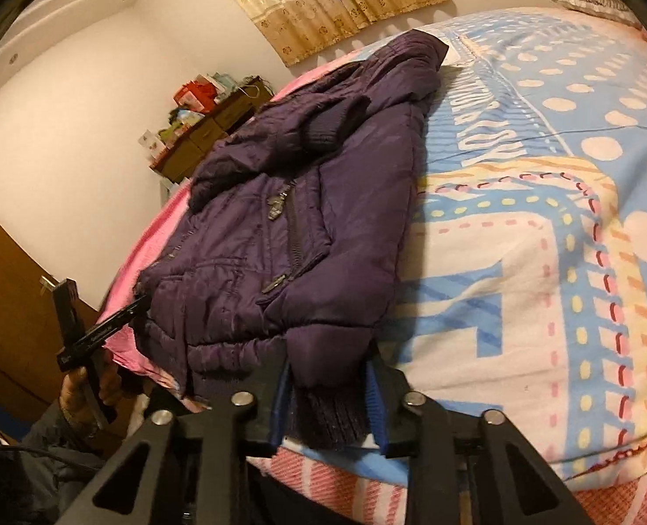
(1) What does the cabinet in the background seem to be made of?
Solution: The cabinet seems to be made of brown wood.
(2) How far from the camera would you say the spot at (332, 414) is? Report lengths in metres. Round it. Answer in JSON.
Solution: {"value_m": 0.09}
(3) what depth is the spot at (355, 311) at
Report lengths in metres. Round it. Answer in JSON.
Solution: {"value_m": 0.10}
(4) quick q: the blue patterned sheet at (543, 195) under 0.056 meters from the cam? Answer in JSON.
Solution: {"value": false}
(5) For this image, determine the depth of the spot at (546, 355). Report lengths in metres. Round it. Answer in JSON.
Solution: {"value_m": 0.07}
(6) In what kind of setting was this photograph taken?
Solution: It appears to have been taken in a bedroom.
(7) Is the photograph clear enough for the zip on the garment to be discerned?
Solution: Yes, the image is clear enough for the zip to be seen.
